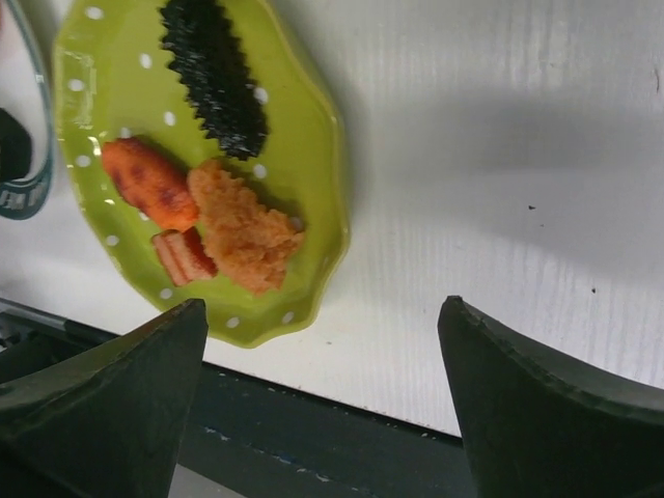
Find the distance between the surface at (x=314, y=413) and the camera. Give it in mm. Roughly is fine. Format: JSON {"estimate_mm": 281}
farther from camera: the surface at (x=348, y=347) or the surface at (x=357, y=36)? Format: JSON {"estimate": "surface at (x=348, y=347)"}
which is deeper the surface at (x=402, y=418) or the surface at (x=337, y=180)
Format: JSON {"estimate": "surface at (x=402, y=418)"}
